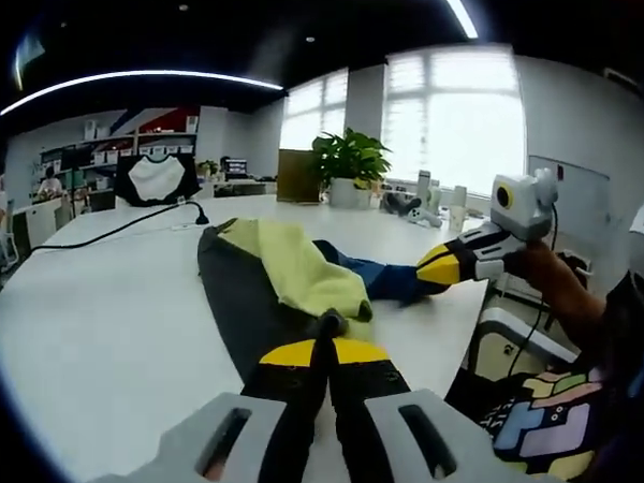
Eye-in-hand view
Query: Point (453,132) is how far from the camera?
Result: Around 1.90 metres
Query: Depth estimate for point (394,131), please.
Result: Around 2.42 metres
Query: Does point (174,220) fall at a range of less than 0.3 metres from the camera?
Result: No
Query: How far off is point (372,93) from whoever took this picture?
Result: Around 2.46 metres
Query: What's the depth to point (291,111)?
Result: Around 3.82 metres
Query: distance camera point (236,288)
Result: Around 0.23 metres
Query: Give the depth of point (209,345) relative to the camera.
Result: Around 0.15 metres
